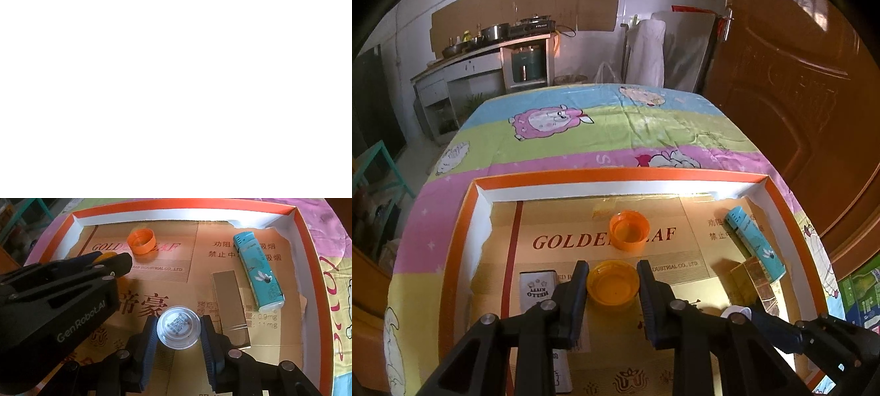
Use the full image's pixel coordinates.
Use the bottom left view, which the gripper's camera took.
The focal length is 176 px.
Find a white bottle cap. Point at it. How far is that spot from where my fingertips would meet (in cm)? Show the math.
Where the fingertips would meet: at (181, 323), depth: about 12.9 cm
White bottle cap: at (178, 327), depth: about 11.7 cm
Forward = object depth - fingertip depth = 11.7 - 12.9 = -1.2 cm
Right of the fingertips: about -0.2 cm
Down from the fingertips: about -0.1 cm
Straight-line distance = sqrt(forward^2 + right^2 + down^2) = sqrt((-1.2)^2 + (-0.2)^2 + (-0.1)^2) = 1.2 cm
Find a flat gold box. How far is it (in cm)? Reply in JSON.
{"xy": [231, 305], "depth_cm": 11.7}
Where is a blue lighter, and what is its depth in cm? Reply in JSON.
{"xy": [259, 271], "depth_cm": 13.5}
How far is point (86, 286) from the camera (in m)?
0.075
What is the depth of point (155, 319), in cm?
11.2
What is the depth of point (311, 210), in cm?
19.5
